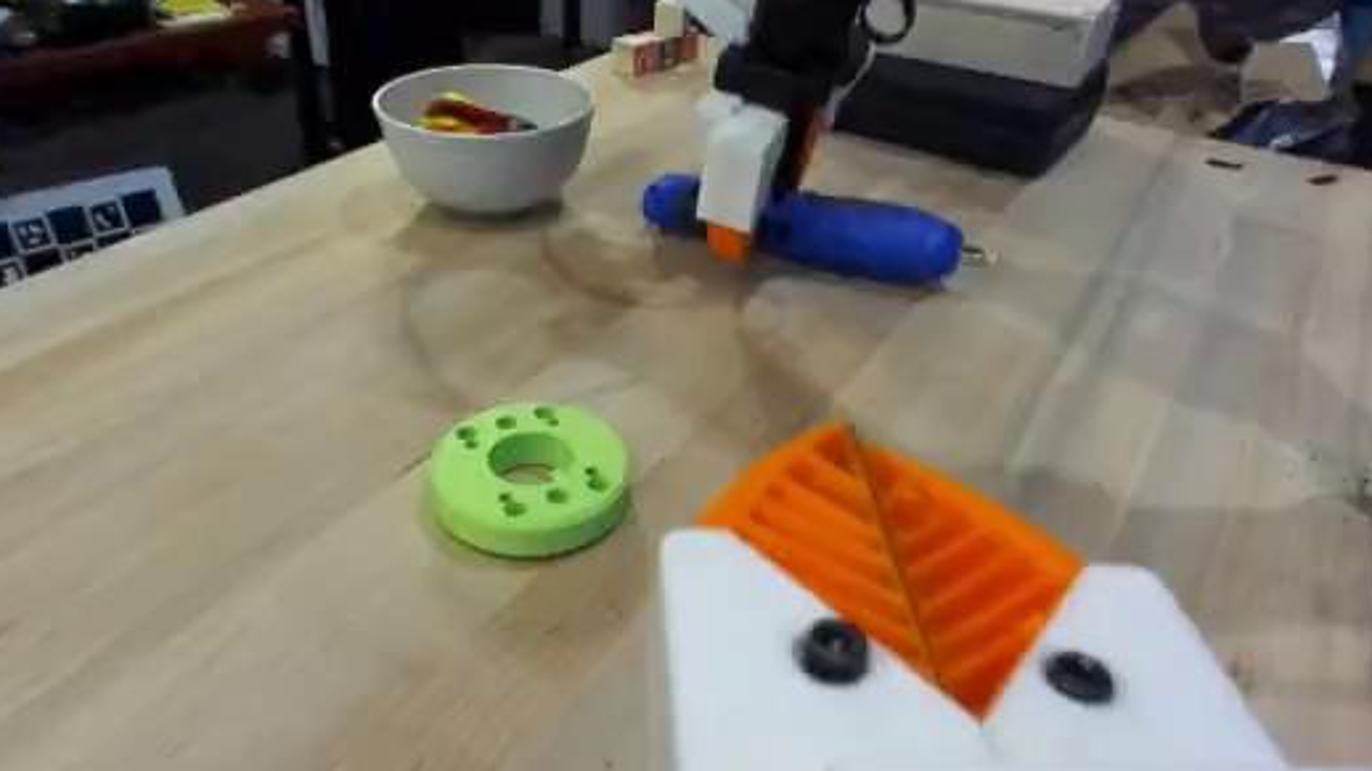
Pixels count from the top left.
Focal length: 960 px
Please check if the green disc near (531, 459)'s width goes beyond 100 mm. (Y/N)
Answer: N
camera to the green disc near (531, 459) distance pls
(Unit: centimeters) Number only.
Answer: 44.7
